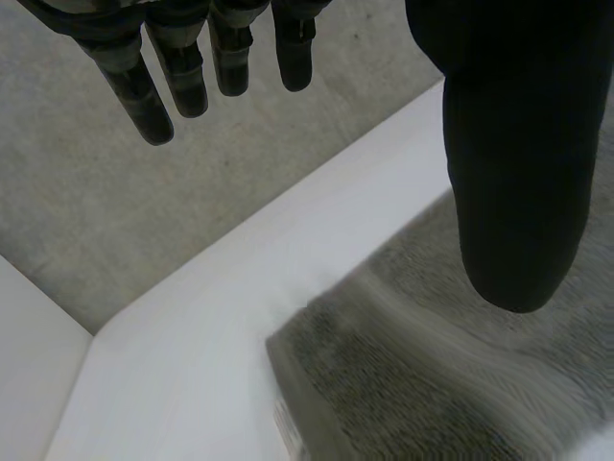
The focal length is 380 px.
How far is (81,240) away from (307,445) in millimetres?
529

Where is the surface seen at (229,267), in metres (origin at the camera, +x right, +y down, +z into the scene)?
(-0.114, 0.049, 0.550)

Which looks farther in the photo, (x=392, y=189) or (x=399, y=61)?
(x=399, y=61)

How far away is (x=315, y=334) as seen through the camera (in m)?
0.33

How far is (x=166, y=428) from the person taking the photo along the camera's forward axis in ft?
1.09

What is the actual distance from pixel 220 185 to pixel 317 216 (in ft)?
0.69

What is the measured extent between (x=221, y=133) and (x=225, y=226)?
0.523ft

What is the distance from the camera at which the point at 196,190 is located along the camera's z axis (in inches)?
25.05

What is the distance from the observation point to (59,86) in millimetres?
537

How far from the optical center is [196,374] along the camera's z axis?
0.38m

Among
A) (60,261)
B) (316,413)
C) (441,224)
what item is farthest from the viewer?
(60,261)

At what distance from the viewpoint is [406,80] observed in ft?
2.29

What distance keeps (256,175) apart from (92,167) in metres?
0.26

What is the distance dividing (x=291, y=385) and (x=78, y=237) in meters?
0.48

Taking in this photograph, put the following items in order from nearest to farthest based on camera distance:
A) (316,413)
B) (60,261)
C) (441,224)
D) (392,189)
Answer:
(316,413) → (441,224) → (392,189) → (60,261)

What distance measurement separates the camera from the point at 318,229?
19.58 inches

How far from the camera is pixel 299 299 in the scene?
39.0cm

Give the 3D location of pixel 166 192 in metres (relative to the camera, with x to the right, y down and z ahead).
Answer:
(-0.234, -0.068, 0.622)

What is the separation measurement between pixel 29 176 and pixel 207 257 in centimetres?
28.7

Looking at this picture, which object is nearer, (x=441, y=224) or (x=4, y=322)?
(x=441, y=224)

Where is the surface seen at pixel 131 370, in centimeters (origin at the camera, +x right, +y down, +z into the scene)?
(-21.5, 16.7, 45.8)

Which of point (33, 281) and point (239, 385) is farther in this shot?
point (33, 281)

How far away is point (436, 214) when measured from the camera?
1.231 feet
